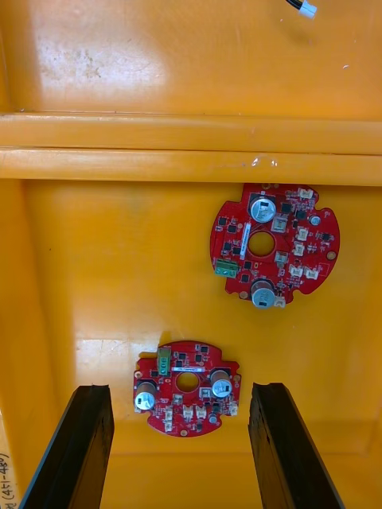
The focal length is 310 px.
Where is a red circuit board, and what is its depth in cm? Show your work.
Pixel: (203, 361)
Edges: (134, 388), (239, 388)
Size in the image = 239 - 134 = 105 px
Actual size ≈ 9.2 cm
Depth = focal length × actual size / size in the image = 310 × 9.2 / 105 = 27.2 cm
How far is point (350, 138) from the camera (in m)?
0.151
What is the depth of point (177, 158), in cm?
15.4
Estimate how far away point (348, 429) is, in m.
0.298
